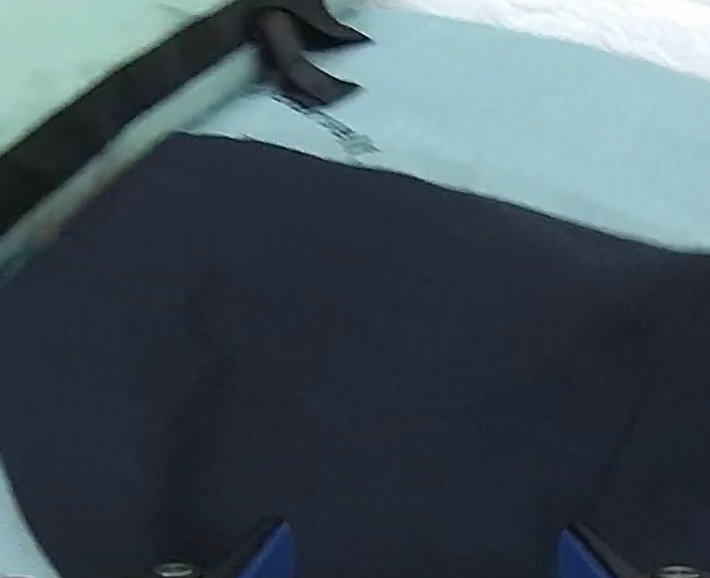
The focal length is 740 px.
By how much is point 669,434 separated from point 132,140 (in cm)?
27.1

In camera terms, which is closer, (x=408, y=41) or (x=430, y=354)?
(x=430, y=354)

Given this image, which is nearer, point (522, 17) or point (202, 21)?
point (202, 21)

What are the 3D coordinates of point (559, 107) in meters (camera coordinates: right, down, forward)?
(0.115, -0.106, 0.407)

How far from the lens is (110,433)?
0.696 ft

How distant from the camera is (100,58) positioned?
33.0 cm

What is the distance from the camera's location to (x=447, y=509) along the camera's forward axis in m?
0.191

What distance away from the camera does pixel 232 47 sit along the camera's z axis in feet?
1.288

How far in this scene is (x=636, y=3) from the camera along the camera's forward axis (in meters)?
0.474

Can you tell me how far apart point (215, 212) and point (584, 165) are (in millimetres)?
188

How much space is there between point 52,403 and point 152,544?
0.206ft

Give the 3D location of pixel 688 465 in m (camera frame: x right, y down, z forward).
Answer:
(0.096, 0.050, 0.194)

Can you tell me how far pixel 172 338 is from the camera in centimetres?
23.6

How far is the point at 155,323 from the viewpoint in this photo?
0.240 m

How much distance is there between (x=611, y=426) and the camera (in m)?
0.205

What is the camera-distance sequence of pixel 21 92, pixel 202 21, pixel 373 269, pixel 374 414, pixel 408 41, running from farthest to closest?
1. pixel 408 41
2. pixel 202 21
3. pixel 21 92
4. pixel 373 269
5. pixel 374 414

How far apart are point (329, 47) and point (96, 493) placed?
34.7 cm

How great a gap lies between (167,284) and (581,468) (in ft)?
0.486

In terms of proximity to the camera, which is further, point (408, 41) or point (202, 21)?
point (408, 41)

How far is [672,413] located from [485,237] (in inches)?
3.63

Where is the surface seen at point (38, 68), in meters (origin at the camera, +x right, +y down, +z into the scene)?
(-0.147, -0.104, 0.311)

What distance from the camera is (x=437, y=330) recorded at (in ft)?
0.759

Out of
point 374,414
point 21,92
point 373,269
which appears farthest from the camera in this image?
point 21,92
